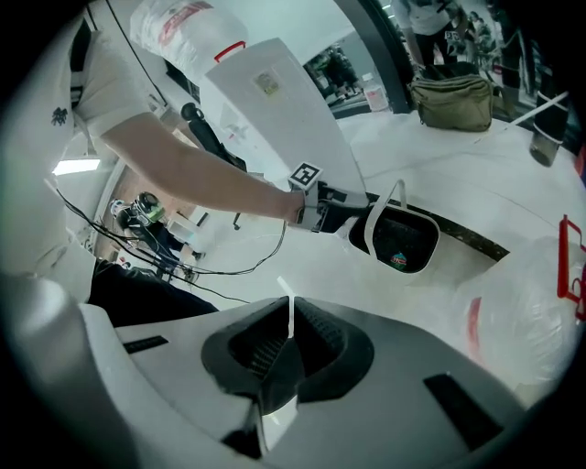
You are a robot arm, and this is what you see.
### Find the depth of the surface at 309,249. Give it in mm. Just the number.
828

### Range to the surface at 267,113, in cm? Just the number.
31.0

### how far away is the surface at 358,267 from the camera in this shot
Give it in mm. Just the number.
604

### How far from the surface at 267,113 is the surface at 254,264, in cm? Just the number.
98.8

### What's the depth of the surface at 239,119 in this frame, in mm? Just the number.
306

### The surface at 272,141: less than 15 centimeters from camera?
no

